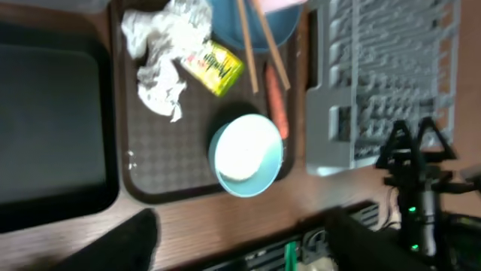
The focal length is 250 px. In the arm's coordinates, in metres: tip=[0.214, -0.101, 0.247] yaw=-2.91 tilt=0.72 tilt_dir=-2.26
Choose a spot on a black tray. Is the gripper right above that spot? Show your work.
Black tray: at (52, 113)
Going straight down, the gripper lands at: (124, 155)
Offset right in the image ≈ -0.071 m
Offset up in the image ≈ 0.049 m
Image right, in the arm's axes = (cos(yaw), sin(yaw)) = (cos(-2.91), sin(-2.91)) = (-0.973, -0.230)
Image up, in the arm's axes = (-sin(yaw), cos(yaw)) = (0.230, -0.973)
Move = offset right × image right + offset up × image up = -0.071 × (-0.973, -0.230) + 0.049 × (0.230, -0.973) = (0.080, -0.031) m
Target = tip + move = (0.214, -0.101) + (0.080, -0.031) = (0.294, -0.132) m
Length of the move = √(0.080² + (-0.031)²) = 0.086 m
Lined up (within 0.02 m)? 0.086 ≥ 0.02, so no
